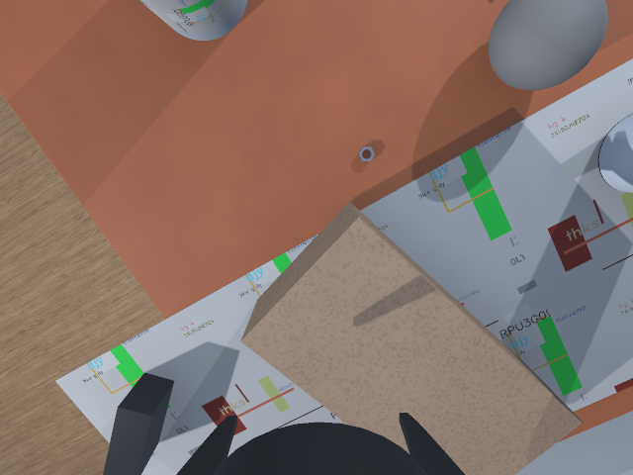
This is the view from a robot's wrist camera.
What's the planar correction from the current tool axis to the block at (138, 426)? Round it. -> Before approaching the block at (138, 426), the arm must first move 0.13 m left and 0.06 m down.
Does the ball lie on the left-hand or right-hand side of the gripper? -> From the hand's current position, the ball is to the right.
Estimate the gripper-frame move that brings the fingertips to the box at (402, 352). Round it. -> In the tool frame, the box at (402, 352) is offset from the fingertips by 0.05 m right, 0.01 m up and 0.04 m forward.
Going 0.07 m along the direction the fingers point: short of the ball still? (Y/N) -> N
